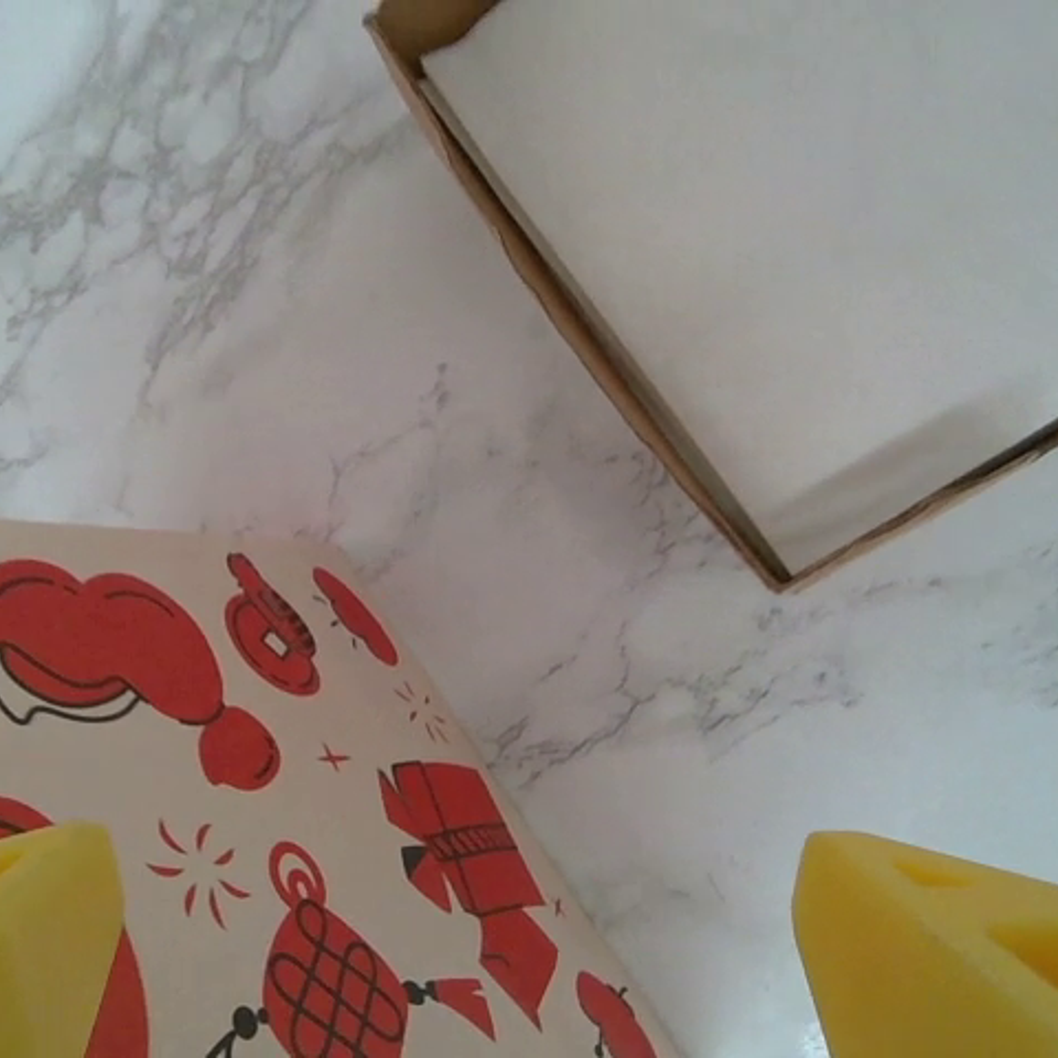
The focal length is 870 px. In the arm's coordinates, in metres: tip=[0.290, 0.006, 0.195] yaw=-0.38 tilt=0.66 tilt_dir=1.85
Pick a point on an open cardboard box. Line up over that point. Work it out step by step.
Open cardboard box: pixel (805, 265)
Going straight down, the gripper lands at: (723, 699)
Error right in the picture ≈ 0.029 m
Error up in the picture ≈ 0.116 m
Picture right, in the arm's axes = (cos(yaw), sin(yaw)) = (cos(-0.38), sin(-0.38)) = (0.929, -0.371)
Picture up, in the arm's axes = (-sin(yaw), cos(yaw)) = (0.371, 0.929)
Move = error right * picture right + error up * picture up = 0.029 * (0.929, -0.371) + 0.116 * (0.371, 0.929) = (0.070, 0.097) m
New position = tip + move = (0.290, 0.006) + (0.070, 0.097) = (0.360, 0.103) m
Distance to move = sqrt(0.070^2 + 0.097^2) = 0.120 m
Lined up to begin with (within 0.02 m)? 0.120 >= 0.02, so no
